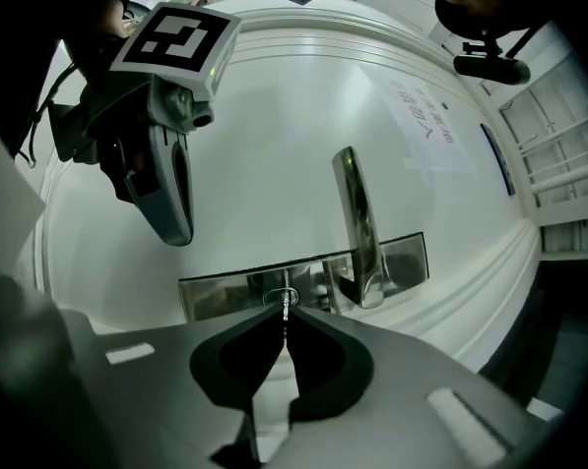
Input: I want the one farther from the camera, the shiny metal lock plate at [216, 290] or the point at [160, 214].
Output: the shiny metal lock plate at [216, 290]
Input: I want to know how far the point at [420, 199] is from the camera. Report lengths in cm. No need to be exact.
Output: 18 centimeters
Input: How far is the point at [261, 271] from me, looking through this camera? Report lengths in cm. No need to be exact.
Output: 16 centimeters
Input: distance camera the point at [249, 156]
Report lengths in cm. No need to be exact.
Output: 18 centimeters
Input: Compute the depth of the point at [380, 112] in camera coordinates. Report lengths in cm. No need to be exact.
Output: 19 centimeters
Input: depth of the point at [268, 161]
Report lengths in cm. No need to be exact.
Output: 18 centimeters
